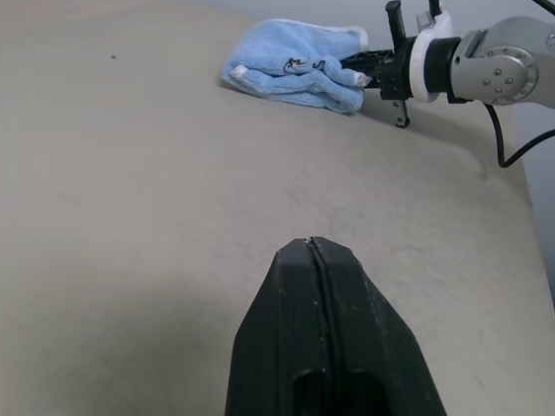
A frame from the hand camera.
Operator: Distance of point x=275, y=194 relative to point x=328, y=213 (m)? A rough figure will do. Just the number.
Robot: 0.04
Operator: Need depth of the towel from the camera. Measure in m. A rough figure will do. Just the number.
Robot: 0.41
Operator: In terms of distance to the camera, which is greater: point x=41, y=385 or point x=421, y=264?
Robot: point x=421, y=264
